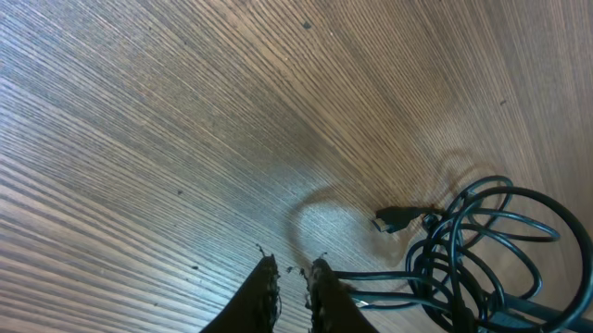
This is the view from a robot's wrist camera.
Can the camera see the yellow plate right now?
No

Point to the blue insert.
I don't see the blue insert anywhere in the frame.

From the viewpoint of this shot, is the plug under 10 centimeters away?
No

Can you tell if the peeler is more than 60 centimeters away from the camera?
I don't see any peeler in this image.

